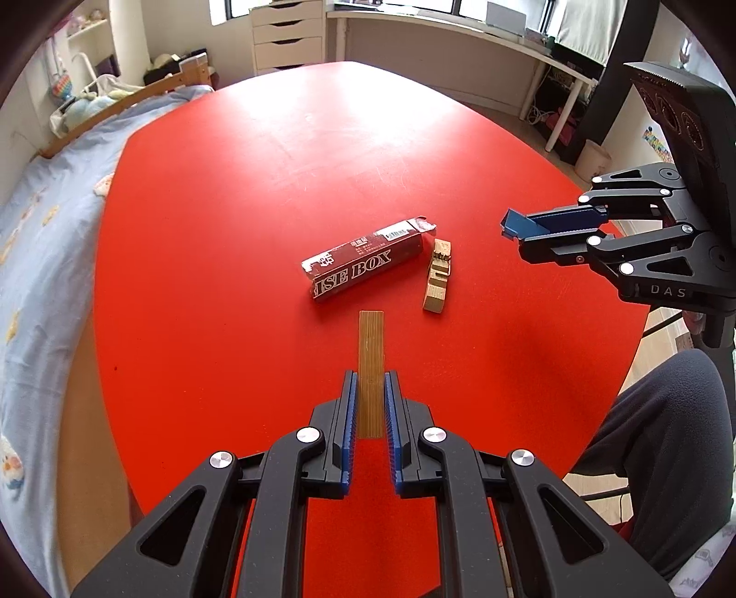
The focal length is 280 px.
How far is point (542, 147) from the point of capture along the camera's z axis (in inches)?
50.75

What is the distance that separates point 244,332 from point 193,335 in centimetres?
3.6

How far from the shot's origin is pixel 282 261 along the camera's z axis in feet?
0.59

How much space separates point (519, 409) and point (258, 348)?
6.09 inches

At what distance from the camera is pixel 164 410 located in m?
0.13

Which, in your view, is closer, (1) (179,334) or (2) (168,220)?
(1) (179,334)

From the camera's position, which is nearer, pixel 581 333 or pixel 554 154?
pixel 581 333

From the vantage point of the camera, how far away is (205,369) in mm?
141

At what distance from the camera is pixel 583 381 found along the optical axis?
151mm

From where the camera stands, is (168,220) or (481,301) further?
(168,220)

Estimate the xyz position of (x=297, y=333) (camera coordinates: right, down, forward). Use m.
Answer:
(-0.042, 0.013, 0.156)

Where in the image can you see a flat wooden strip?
[371,349]

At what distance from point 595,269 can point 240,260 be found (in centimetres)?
21.8

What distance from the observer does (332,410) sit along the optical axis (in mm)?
93

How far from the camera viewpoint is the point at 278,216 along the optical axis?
198 millimetres

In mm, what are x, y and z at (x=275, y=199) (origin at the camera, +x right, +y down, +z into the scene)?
(-78, -91, 208)

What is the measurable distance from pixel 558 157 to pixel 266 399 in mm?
1914

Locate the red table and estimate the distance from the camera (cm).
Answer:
[276,161], 23.5 cm

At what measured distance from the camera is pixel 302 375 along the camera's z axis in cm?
14.5
